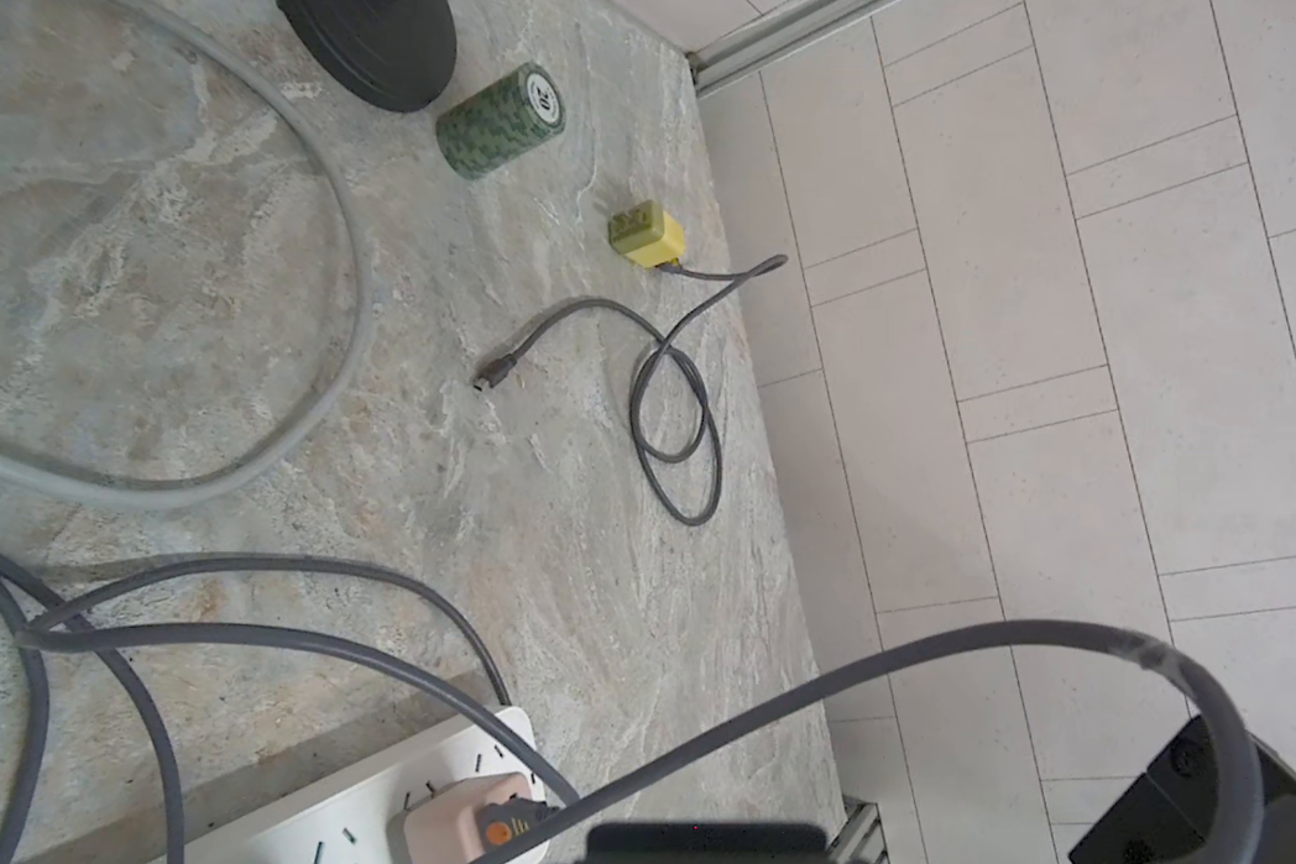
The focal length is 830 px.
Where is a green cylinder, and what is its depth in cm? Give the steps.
Location: (500, 119)
Edge pixels: (444, 157), (557, 89)
Size in pixels = √((557 - 444)² + (157 - 89)²) = 132 px
Actual size ≈ 7.5 cm
Distance from the camera = focal length × actual size / size in pixels = 830 × 7.5 / 132 = 47.2 cm
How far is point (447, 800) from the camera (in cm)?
32.7
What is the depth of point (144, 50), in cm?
34.0
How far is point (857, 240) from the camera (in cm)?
80.5
